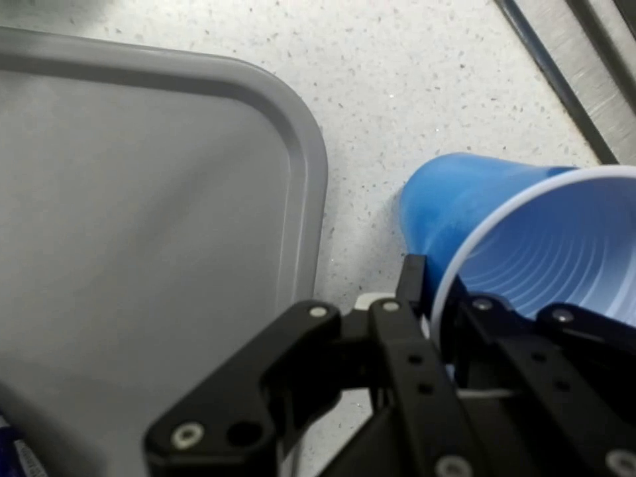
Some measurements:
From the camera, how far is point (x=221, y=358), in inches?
11.9 inches
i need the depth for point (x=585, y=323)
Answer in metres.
0.116 metres
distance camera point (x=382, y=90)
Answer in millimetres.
254 millimetres
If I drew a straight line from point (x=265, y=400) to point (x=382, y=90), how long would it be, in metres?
0.197 metres
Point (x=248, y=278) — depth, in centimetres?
28.5 centimetres
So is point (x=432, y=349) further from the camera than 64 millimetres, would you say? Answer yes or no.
Yes
